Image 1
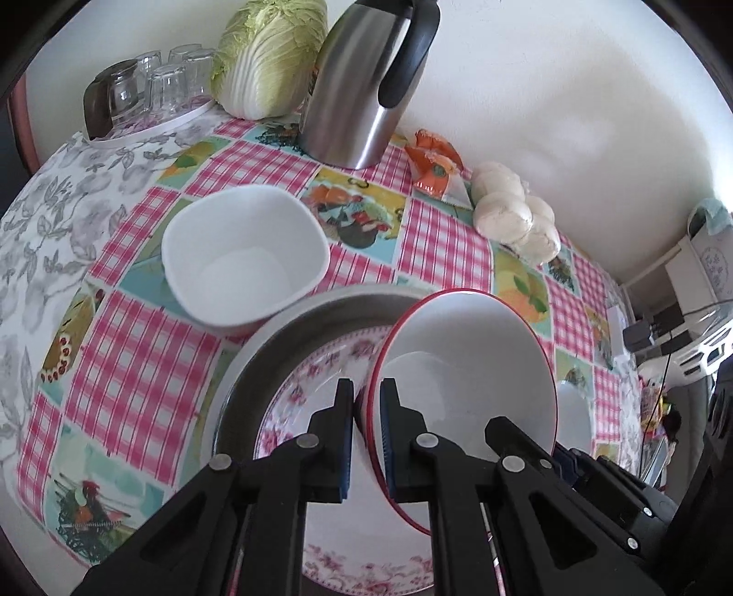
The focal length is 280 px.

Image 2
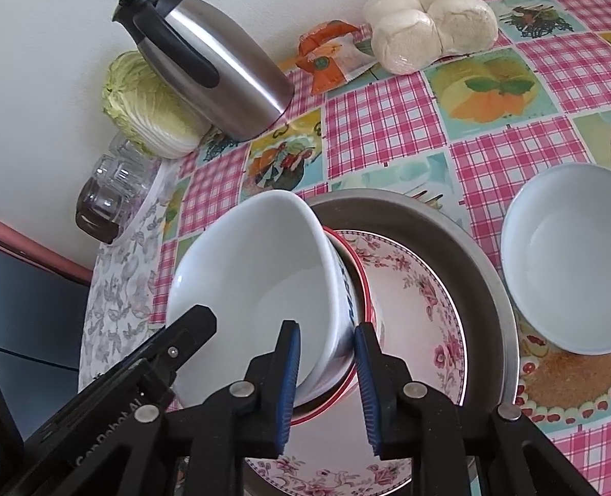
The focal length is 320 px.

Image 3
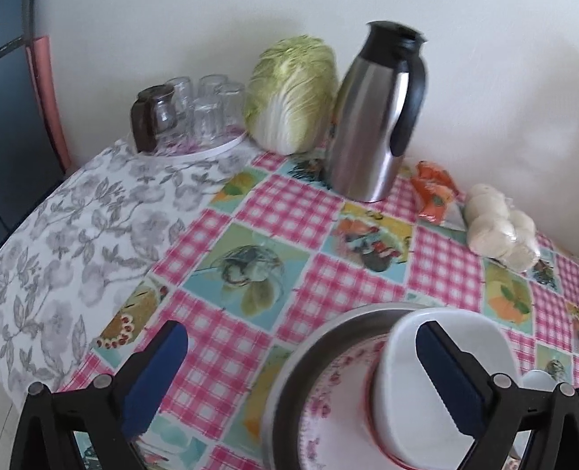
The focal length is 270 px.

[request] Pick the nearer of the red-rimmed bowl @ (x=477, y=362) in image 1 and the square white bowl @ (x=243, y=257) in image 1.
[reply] red-rimmed bowl
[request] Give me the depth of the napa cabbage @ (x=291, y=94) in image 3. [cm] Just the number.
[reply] 36.6
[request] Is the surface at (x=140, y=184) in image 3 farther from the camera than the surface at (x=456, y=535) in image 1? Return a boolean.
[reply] true
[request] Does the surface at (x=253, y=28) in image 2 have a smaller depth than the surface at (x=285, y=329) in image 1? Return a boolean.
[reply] false
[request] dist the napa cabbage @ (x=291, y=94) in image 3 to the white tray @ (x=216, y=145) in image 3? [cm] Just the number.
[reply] 17.5
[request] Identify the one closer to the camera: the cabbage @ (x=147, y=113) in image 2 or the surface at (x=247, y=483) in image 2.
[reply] surface at (x=247, y=483) in image 2
